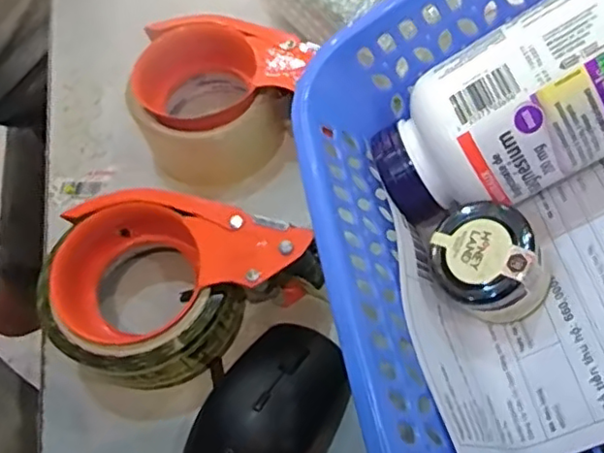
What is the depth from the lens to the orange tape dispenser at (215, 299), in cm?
34.6
